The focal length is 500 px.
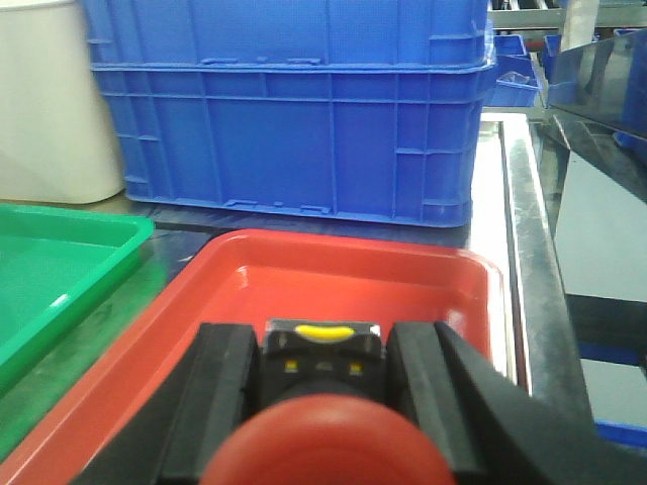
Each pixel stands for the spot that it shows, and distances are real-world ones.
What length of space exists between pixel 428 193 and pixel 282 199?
0.16 m

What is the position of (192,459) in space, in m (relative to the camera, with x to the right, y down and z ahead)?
(-0.019, 0.034, 0.073)

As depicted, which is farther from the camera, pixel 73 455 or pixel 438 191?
pixel 438 191

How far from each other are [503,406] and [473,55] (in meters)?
0.41

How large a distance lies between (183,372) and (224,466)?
34mm

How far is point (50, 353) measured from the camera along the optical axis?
15.17 inches

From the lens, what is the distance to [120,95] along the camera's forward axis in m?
0.55

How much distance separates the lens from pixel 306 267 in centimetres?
45.8

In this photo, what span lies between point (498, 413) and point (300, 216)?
0.49 m

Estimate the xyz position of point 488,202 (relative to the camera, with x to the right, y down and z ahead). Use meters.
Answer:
(0.184, -0.028, 0.560)

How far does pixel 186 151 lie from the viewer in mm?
562

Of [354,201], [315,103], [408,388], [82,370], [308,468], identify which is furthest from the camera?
[354,201]

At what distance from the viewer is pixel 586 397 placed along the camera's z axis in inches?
11.70

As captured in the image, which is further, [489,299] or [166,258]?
[166,258]

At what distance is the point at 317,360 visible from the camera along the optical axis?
0.11m

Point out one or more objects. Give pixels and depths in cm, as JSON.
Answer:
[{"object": "red tray", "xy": [344, 273], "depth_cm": 44.8}, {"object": "red button", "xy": [338, 446], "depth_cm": 7.0}]

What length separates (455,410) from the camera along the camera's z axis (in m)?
0.09

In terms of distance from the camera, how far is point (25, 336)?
361mm
